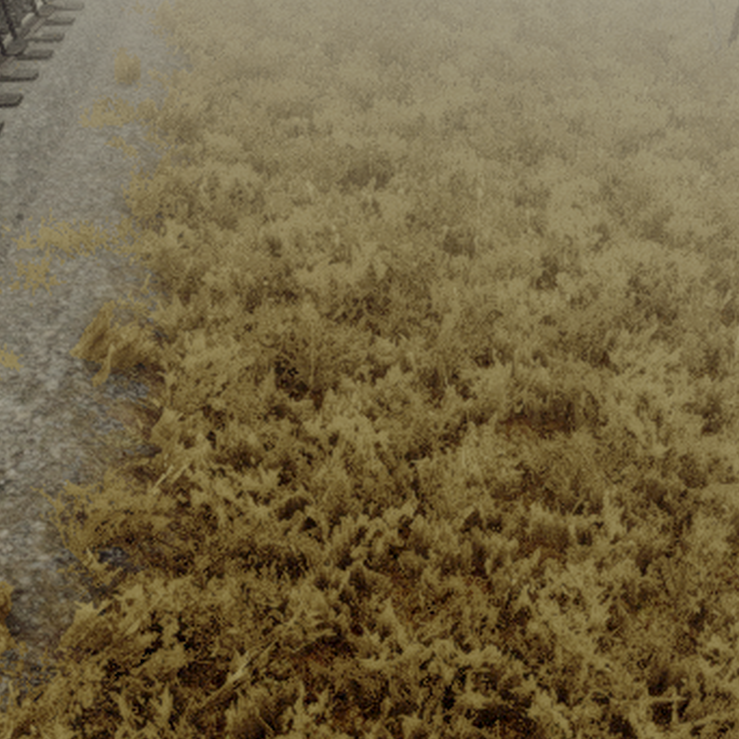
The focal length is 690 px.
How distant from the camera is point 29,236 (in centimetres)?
678

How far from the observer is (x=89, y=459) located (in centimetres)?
472

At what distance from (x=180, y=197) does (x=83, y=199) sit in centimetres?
96

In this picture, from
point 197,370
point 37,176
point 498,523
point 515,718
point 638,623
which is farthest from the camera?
point 37,176

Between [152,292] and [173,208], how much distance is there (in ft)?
4.63

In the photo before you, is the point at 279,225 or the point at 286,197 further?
the point at 286,197

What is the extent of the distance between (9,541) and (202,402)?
1769 mm

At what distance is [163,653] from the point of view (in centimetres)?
353

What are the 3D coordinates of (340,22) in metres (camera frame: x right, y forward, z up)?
(-0.44, 14.57, 6.56)

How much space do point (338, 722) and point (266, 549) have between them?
1204mm

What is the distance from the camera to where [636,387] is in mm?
4944

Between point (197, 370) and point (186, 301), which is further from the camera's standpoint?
point (186, 301)

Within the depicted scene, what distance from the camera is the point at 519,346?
5684 mm

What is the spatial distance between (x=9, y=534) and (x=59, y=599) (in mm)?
524

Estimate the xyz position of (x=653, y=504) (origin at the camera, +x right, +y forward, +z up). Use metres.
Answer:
(1.96, 4.48, -0.93)

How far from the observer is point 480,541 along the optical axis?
4.29m

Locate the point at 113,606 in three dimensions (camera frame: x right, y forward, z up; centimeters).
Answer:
(-142, 393, -135)

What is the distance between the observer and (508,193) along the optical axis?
849cm

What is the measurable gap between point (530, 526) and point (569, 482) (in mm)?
416

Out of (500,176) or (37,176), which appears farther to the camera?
(500,176)

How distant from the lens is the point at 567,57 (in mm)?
12764

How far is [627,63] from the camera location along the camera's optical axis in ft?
43.2

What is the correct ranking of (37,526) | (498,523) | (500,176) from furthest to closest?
(500,176)
(498,523)
(37,526)
